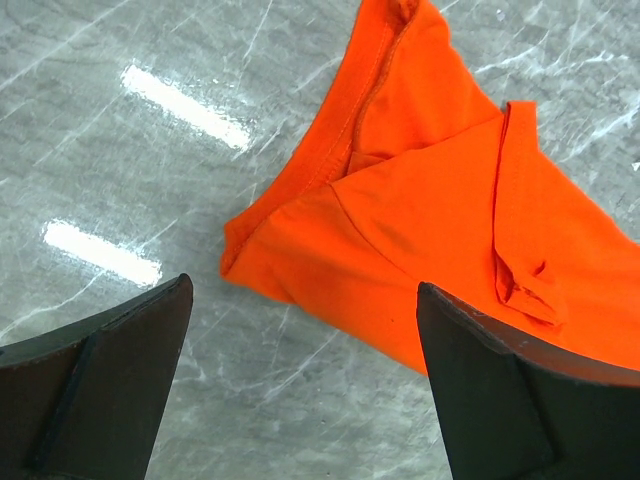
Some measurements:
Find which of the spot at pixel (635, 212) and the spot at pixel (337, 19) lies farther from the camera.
The spot at pixel (635, 212).
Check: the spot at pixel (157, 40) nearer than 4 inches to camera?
No.
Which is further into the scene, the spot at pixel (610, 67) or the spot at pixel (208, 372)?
The spot at pixel (610, 67).
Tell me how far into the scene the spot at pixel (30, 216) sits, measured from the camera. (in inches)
8.4 inches.
